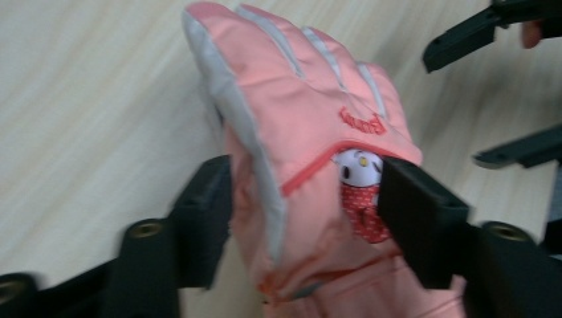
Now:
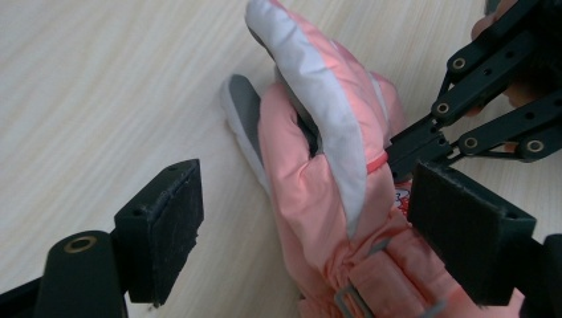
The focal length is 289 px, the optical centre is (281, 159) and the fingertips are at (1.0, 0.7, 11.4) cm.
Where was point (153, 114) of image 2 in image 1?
[121, 107]
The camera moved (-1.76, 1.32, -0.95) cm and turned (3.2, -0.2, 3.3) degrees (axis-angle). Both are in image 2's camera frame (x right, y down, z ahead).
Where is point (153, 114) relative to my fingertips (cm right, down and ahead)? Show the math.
Match in image 1: (121, 107)
Lens distortion: small
Corrected for the turn = (121, 107) rotated by (-3.2, 0.2, -3.3) degrees = (121, 133)
Disparity in x = 121 - 153 = -32 px
Pixels from centre = 121 - 281 = -160 px
Depth = (focal length × move right - pixels from centre × move ahead) / disparity = (289 × (-1.76) - (-160) × (-0.95)) / (-32) = (-508.64 - 152) / (-32) = -660.64 / (-32) = 20.6 cm
Right of the camera = (x - centre x) × depth / focal length = (153 - 281) × 20.6 / 289 = -9.1 cm
Down from the camera = (y - centre y) × depth / focal length = (114 - 159) × 20.6 / 289 = -3.2 cm
From the fingertips = (right, down, depth) - fingertips = (-9.1, -3.2, 20.6) - (1.0, 0.7, 11.4) = (-10.1, -3.9, 9.2) cm
Would the fingertips close on that exact spot? no
